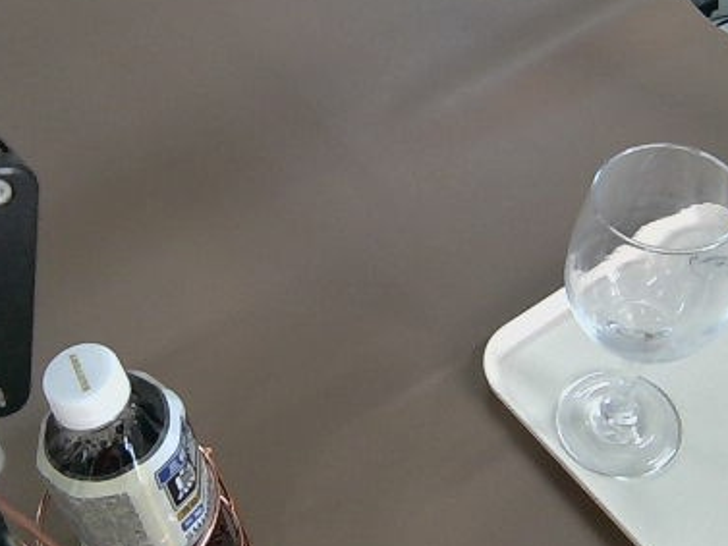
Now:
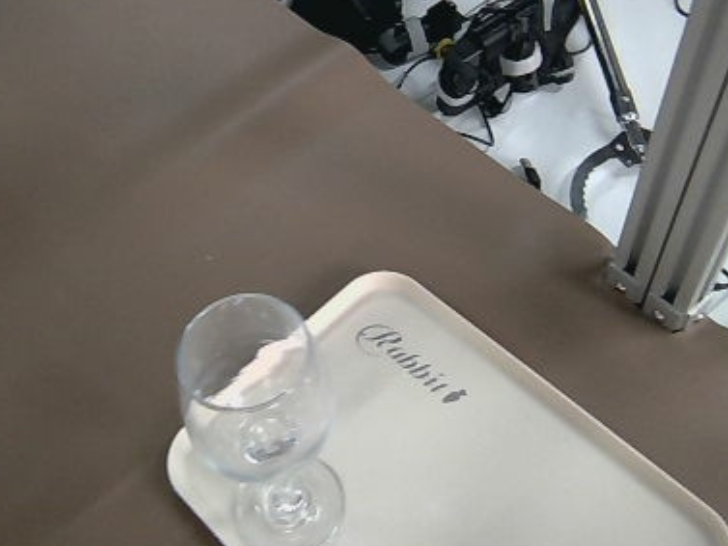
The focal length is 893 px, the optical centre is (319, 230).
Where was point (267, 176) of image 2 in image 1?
[579, 103]
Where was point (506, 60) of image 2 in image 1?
out of view
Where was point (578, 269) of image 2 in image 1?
out of view
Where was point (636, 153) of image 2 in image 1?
out of view
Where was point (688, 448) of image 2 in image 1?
out of view
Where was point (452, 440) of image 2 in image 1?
out of view
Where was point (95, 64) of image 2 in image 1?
out of view
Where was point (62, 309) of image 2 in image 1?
[363, 208]
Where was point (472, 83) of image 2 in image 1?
out of view
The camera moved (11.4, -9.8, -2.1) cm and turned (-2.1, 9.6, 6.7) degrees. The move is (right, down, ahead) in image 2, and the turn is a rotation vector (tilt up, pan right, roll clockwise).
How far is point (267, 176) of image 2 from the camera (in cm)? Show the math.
Same point in image 1: (579, 103)
Lens distortion: small
Without the rotation = (579, 103) rotated by (2.1, -9.6, -6.7) degrees = (406, 54)
Disparity in x = 406 - 267 = 139 px
Pixels from centre = 406 - 319 = 87 px
Depth = (focal length * move right - pixels from centre * move ahead) / disparity = (893 * 11.4 - 87 * (-2.1)) / 139 = (10180.2 - (-182.7)) / 139 = 10362.9 / 139 = 74.6 cm
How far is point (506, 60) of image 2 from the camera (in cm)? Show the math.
Same point in image 1: out of view, so can't triangulate
Depth ≈ 83.7 cm
